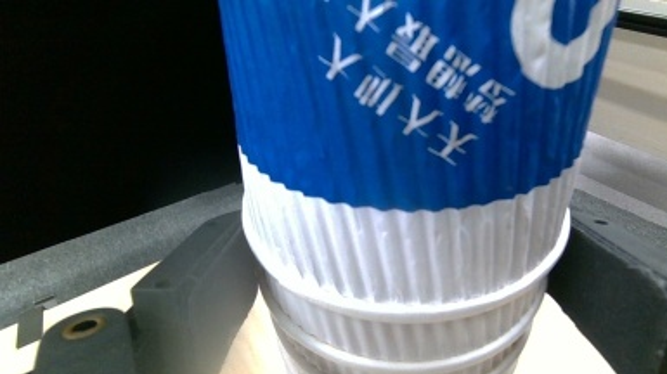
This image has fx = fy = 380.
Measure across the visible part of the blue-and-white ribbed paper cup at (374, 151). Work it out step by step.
Physical span ≈ 4.7 cm
Opposite edges: (241, 151), (579, 151)
Span in pixels = 579 - 241 = 338 px
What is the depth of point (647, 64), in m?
1.227
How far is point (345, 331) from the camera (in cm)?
6.1
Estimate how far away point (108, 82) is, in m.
1.082
